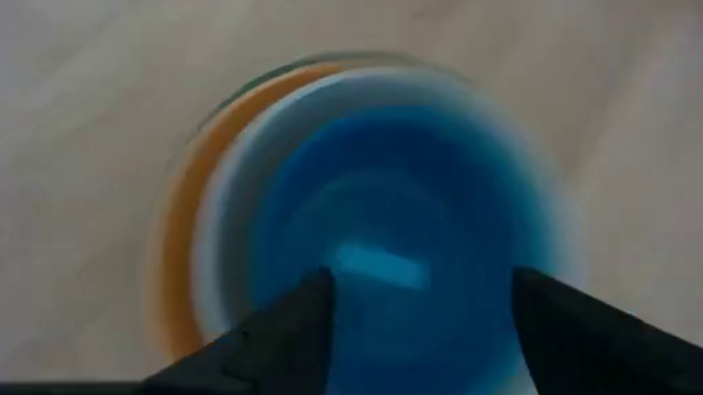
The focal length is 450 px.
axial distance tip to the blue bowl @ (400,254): 8.8 cm
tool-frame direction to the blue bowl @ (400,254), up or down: down
